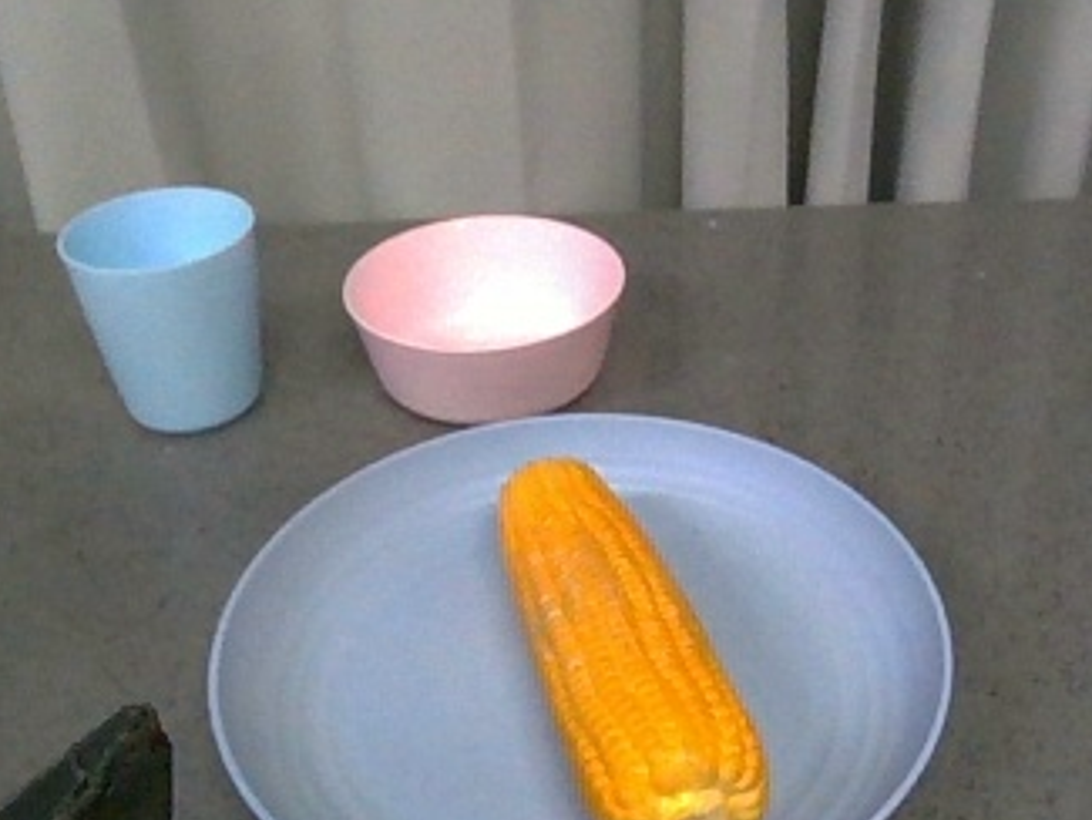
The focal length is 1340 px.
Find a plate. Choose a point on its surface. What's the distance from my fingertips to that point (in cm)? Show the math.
Where the fingertips would meet: pixel (714, 736), depth ≈ 10.0 cm
Plate: pixel (381, 720), depth ≈ 40.8 cm
Forward = object depth - fingertip depth = 40.8 - 10.0 = 30.8 cm
Right of the fingertips ≈ -7.7 cm
Down from the fingertips ≈ 6.4 cm
Straight-line distance = √(forward² + right² + down²) = √(30.8² + (-7.7)² + 6.4²) = 32.4 cm
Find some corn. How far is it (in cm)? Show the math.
Pixel: (656, 724)
Opposite edges: (548, 700), (702, 623)
Size in the image = √((702 - 548)² + (700 - 623)²) = 172 px
True size ≈ 4.9 cm
Depth = focal length · true size / size in the image = 1340 · 4.9 / 172 = 38.2 cm
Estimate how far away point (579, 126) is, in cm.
70.6
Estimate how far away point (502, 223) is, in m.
0.62
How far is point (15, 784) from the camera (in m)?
0.40
